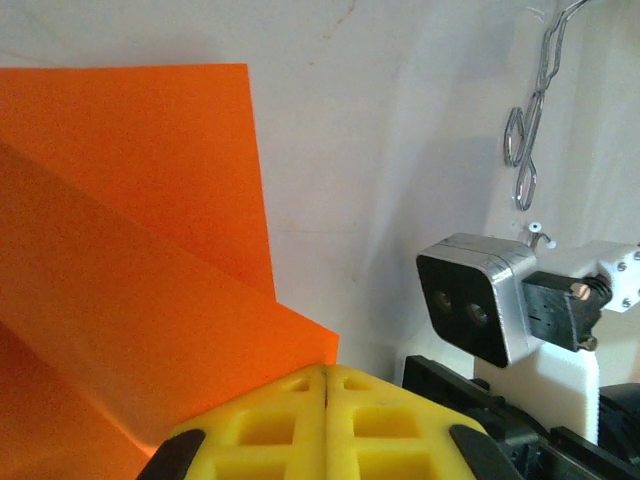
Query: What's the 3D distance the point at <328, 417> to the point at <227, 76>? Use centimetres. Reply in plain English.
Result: The 3D distance between the point at <328, 417> and the point at <227, 76> comes to 7.7 cm.
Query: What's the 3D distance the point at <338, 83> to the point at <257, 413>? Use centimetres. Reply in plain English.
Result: The 3D distance between the point at <338, 83> and the point at <257, 413> comes to 10.6 cm.
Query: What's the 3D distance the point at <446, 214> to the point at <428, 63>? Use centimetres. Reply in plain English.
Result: The 3D distance between the point at <446, 214> and the point at <428, 63> comes to 8.2 cm.
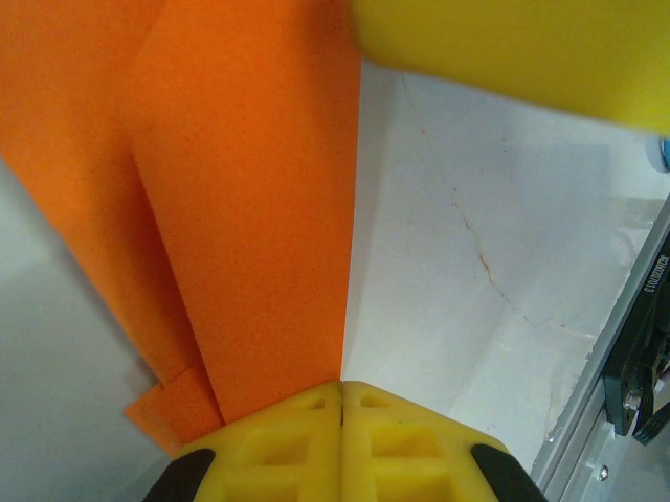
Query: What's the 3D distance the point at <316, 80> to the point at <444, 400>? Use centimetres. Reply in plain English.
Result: The 3D distance between the point at <316, 80> and the point at <444, 400> comes to 10.4 cm.
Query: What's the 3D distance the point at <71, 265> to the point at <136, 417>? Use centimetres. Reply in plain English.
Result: The 3D distance between the point at <71, 265> and the point at <136, 417> comes to 2.7 cm.
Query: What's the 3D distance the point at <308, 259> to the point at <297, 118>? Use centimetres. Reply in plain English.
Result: The 3D distance between the point at <308, 259> and the point at <297, 118> comes to 2.6 cm.
